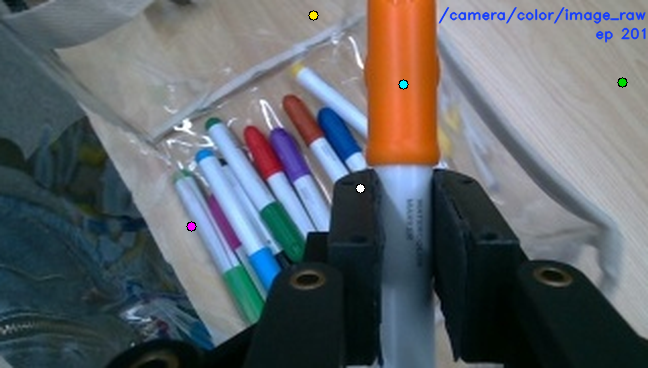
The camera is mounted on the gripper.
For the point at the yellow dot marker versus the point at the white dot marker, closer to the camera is the point at the white dot marker.
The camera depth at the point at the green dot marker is 348 mm.
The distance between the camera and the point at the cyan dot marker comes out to 103 mm.
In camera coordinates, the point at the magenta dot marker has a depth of 352 mm.
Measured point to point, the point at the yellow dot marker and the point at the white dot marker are 328 mm apart.
